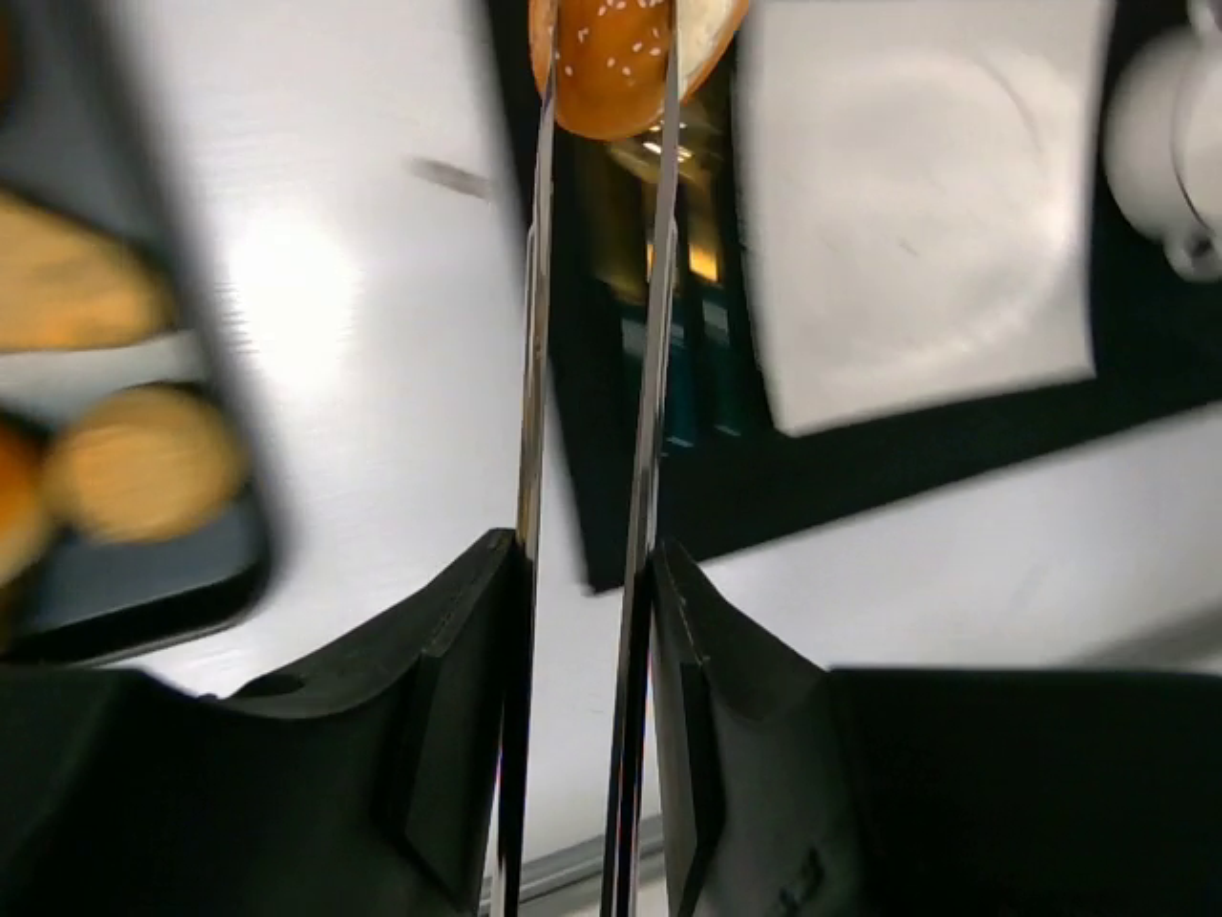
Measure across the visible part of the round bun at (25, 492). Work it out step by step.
Actual span ≈ 5.4 cm
Opposite edges: (25, 440), (25, 568)
Span in the image = 568 - 440 = 128 px
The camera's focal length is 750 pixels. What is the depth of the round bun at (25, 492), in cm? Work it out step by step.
Distance from the camera = focal length * actual span / span in the image = 750 * 5.4 / 128 = 31.6 cm
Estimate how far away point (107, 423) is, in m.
0.294
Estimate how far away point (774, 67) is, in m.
0.352
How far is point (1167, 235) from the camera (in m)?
0.440
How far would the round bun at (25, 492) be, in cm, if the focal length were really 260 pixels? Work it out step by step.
Distance from the camera = focal length * actual span / span in the image = 260 * 5.4 / 128 = 11.0 cm
